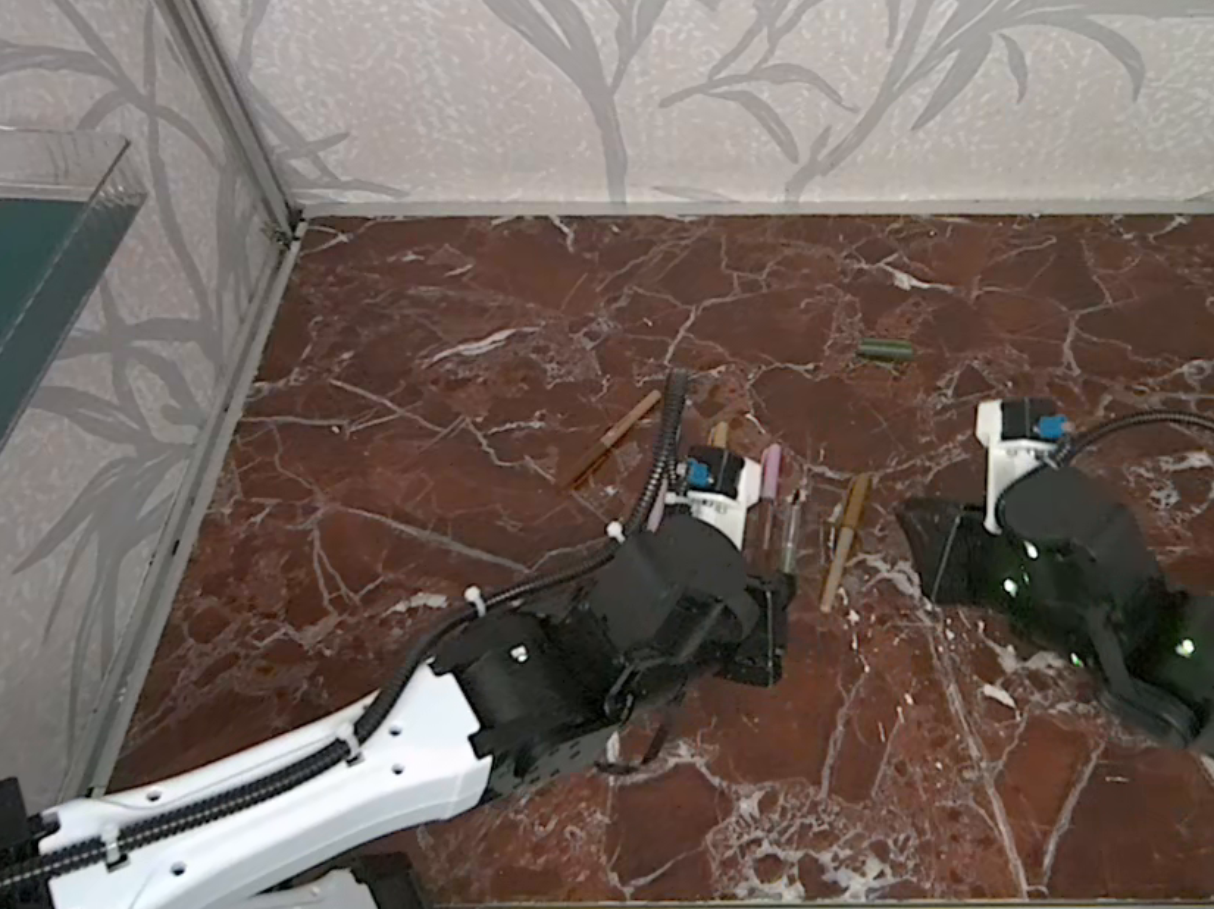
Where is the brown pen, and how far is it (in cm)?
(645, 404), 107.1 cm
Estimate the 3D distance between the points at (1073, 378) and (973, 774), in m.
0.41
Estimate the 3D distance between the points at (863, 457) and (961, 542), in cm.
32.7
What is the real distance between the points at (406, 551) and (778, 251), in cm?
49.8
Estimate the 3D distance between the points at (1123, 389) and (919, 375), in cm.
20.5
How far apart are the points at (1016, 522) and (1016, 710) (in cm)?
34.0
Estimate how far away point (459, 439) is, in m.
1.05
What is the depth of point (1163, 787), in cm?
84.4
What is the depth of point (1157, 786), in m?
0.84
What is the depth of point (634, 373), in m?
1.10
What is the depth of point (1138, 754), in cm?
85.7
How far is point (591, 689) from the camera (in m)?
0.58
